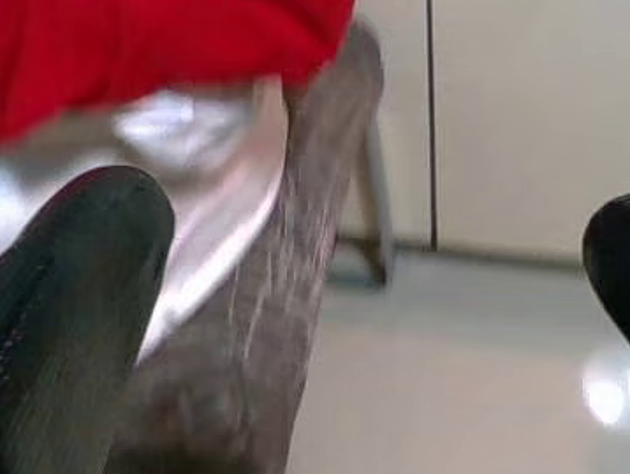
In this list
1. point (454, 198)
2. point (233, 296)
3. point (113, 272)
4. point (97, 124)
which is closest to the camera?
point (113, 272)

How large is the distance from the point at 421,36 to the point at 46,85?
1.442ft

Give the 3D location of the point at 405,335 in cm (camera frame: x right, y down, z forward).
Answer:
(10.7, 11.5, 85.4)

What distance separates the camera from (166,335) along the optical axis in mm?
404

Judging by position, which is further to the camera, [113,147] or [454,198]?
[454,198]

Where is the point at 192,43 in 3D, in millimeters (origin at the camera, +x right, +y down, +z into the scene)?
(-48, -75, 274)

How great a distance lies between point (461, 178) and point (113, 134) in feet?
1.702

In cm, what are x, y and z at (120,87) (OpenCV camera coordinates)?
(-7.3, -5.7, 26.8)

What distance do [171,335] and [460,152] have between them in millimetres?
420

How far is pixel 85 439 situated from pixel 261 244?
1.125 feet

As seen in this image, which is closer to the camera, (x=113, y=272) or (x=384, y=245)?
(x=113, y=272)

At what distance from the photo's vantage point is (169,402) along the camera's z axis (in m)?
0.395

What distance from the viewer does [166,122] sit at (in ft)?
1.041

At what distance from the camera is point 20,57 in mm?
238

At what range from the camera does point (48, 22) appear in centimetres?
24.3

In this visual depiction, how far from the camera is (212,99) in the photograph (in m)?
0.327

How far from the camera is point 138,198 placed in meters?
0.094

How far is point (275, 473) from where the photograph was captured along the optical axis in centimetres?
39.0

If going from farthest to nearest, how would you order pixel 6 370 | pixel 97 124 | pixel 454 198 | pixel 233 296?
pixel 454 198 → pixel 233 296 → pixel 97 124 → pixel 6 370

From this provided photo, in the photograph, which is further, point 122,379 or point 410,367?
point 410,367

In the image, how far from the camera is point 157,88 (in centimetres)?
28.5

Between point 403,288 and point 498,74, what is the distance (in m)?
0.332
